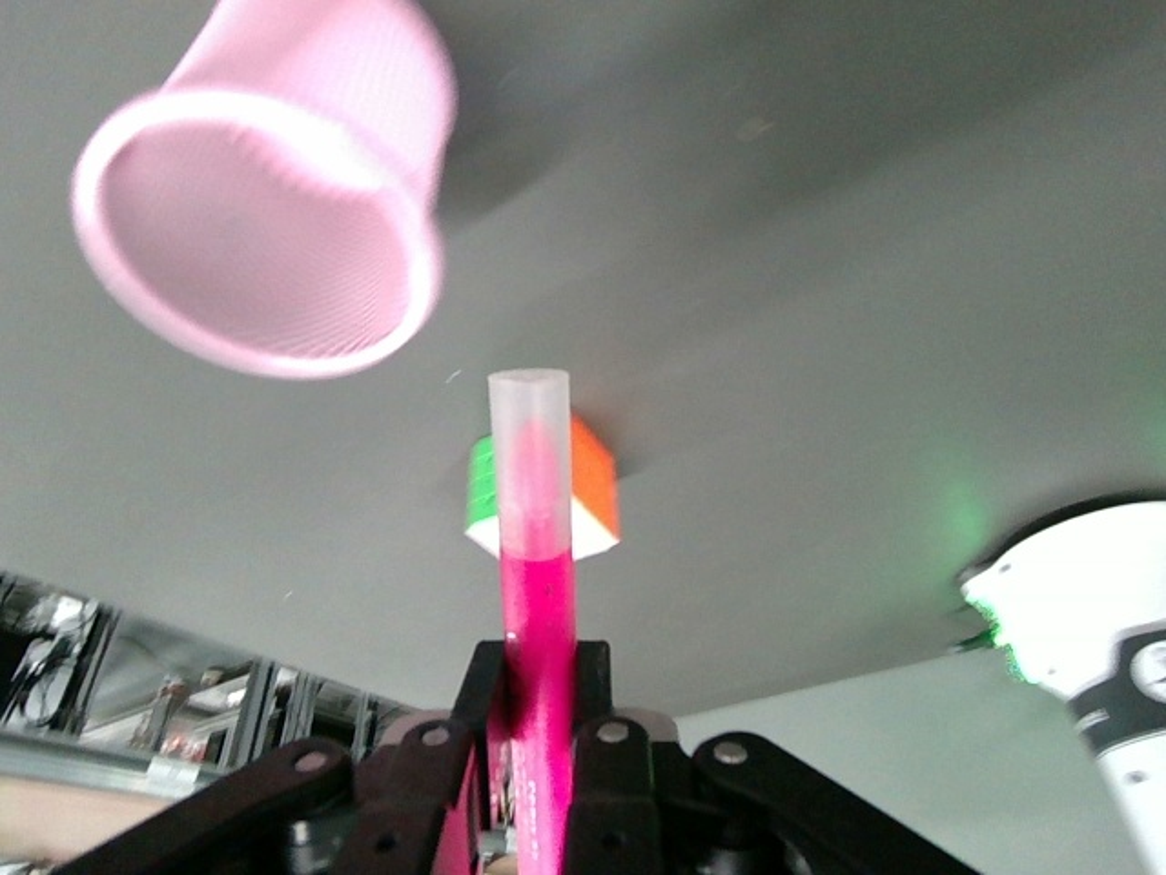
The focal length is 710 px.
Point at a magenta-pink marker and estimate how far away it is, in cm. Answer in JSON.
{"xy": [529, 400], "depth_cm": 13.6}
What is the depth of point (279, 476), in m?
0.428
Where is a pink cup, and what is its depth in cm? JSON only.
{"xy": [252, 199], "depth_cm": 24.1}
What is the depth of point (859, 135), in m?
0.268
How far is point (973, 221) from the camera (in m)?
0.300
